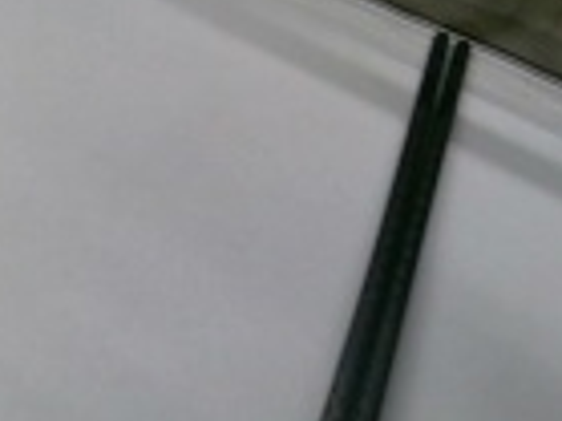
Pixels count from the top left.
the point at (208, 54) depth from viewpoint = 9 in
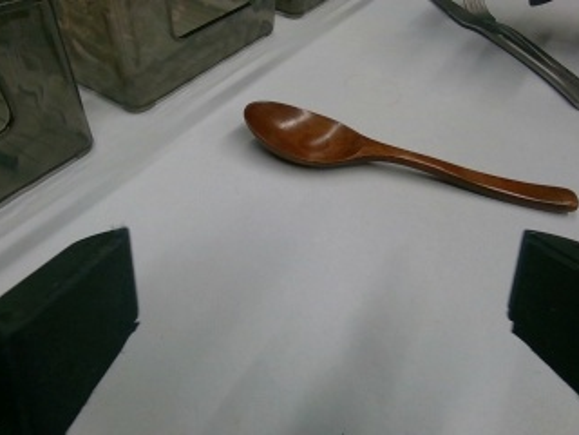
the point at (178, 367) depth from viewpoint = 6 in
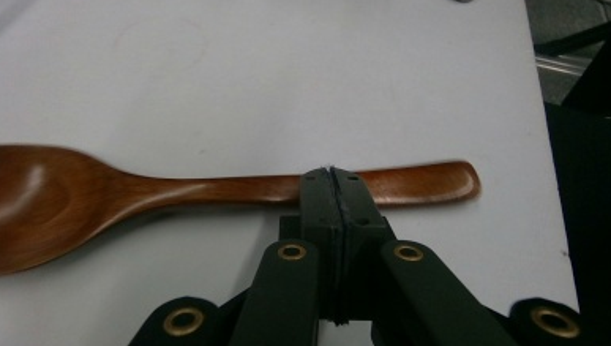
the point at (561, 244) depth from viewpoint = 5 in
